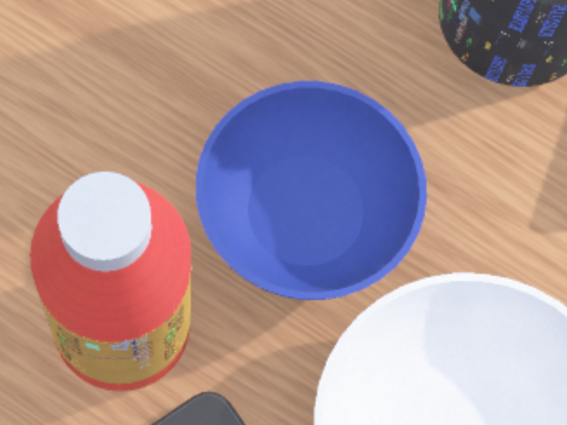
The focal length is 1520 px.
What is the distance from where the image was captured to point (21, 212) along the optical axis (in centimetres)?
63.5

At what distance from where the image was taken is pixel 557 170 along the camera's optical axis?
656 millimetres

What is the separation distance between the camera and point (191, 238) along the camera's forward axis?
636mm

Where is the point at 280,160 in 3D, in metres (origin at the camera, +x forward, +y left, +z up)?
(0.645, 0.002, 0.022)

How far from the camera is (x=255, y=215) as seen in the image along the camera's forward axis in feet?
2.09

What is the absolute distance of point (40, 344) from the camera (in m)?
0.62

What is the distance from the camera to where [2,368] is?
0.61 meters

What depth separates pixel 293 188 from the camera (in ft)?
2.11

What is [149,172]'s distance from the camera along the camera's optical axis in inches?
25.38

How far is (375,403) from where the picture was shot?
0.61 meters
